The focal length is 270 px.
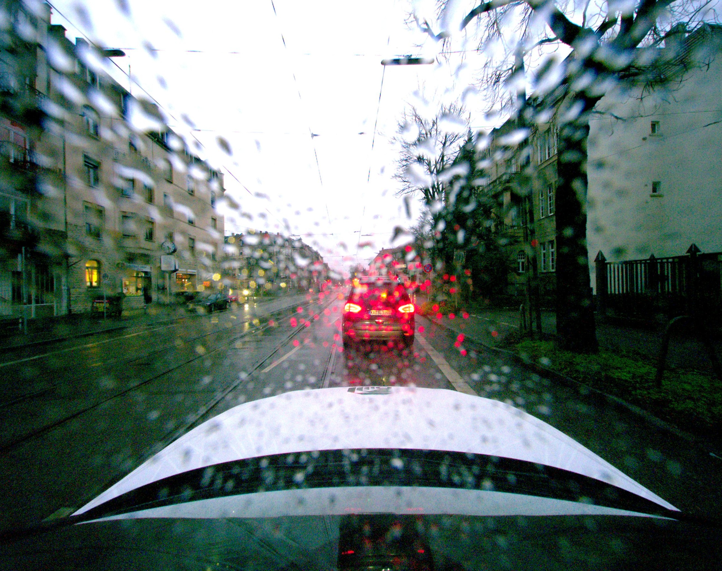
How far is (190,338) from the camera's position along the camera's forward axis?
28.2 ft

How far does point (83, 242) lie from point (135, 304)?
19.4 feet

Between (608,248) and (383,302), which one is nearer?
(383,302)

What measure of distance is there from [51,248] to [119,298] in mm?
4567

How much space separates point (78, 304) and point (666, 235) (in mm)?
37949

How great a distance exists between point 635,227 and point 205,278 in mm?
39458

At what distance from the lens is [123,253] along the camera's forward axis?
20.6 meters

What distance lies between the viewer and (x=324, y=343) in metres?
6.09

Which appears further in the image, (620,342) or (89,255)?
(89,255)

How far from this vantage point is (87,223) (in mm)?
18333

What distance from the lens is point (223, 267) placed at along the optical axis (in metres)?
37.5

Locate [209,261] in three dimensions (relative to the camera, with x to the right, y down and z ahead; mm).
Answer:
(-19604, -2787, 33912)

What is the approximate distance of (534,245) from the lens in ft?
21.2

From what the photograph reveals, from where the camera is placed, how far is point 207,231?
3353 centimetres

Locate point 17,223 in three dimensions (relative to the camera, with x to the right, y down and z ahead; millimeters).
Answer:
(-18446, -3138, 14279)

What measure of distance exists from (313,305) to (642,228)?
40545 mm

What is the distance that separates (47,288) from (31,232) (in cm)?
322

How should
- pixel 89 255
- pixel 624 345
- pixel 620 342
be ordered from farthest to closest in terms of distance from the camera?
pixel 89 255 → pixel 620 342 → pixel 624 345

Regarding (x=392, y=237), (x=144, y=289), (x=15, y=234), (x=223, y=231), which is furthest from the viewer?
(x=223, y=231)

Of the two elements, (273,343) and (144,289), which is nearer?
(273,343)

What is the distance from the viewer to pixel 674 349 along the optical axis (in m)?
5.46

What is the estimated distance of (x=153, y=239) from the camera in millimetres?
22709

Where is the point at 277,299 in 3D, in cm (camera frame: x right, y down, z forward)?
(-1709, 292, 5198)
